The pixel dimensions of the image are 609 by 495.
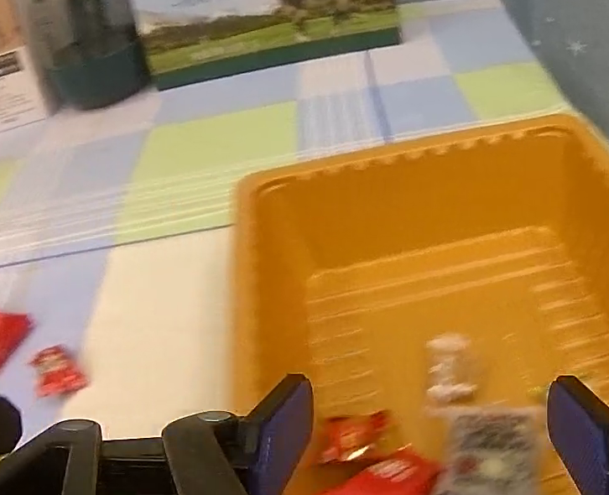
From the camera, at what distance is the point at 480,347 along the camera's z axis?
323mm

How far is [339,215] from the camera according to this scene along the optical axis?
0.376m

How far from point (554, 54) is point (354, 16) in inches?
15.28

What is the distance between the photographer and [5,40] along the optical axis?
2.063 ft

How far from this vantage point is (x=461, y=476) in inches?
8.84

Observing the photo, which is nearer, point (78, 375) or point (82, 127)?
point (78, 375)

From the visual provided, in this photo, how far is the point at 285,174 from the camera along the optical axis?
1.213ft

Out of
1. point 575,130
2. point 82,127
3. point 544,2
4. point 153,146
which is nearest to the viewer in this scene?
point 575,130

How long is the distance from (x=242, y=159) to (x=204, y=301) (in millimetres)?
158

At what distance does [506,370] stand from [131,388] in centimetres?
21.2

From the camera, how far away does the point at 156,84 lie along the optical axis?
2.177 ft

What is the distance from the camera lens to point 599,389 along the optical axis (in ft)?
0.923

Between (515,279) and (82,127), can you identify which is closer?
(515,279)

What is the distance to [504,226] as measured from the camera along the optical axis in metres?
0.379

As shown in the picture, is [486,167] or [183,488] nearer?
[183,488]

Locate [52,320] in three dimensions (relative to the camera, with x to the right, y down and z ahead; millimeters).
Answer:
(-179, 50, 417)

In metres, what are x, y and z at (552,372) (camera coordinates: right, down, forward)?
(0.125, 0.065, 0.299)

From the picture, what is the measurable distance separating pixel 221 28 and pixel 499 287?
424 mm

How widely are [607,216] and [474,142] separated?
9.3 cm

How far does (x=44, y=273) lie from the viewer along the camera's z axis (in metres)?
0.459

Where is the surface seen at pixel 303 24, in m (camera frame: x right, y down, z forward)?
(-0.007, -0.229, 0.624)

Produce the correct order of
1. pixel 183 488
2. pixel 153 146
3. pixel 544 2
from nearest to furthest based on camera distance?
pixel 183 488
pixel 153 146
pixel 544 2

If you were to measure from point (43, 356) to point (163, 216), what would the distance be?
0.515 feet
